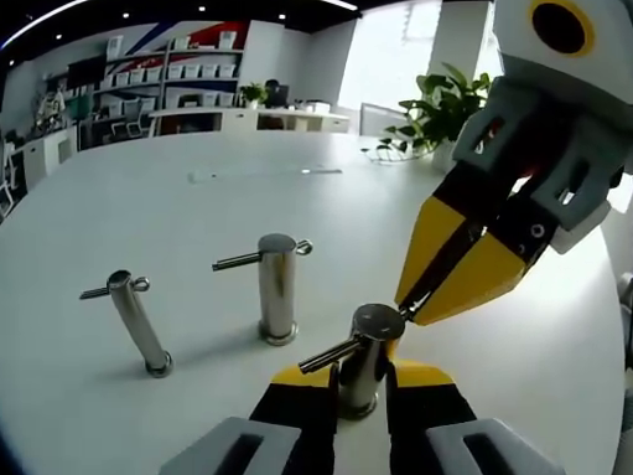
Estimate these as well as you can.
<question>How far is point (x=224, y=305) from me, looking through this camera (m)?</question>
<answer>0.174 m</answer>
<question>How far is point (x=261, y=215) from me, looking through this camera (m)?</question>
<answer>0.306 m</answer>
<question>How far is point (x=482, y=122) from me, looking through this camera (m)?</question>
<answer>0.100 m</answer>
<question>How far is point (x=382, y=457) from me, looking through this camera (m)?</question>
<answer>0.091 m</answer>
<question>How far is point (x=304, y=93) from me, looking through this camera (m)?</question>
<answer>4.968 m</answer>
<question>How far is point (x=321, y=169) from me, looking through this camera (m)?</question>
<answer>0.526 m</answer>
